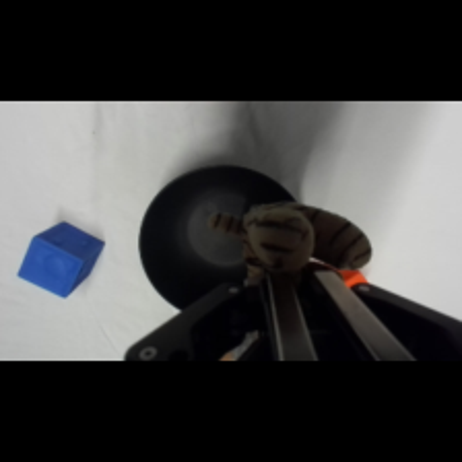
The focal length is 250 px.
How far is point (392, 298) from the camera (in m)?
0.101
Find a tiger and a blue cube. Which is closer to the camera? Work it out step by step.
Tiger: pixel (271, 250), depth: about 12.2 cm
Blue cube: pixel (60, 258), depth: about 26.2 cm
Comparison: 12.2 < 26.2
Closer to the camera: tiger
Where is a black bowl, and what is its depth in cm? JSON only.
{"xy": [184, 260], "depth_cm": 30.6}
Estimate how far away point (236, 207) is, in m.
0.298
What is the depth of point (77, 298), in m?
0.337
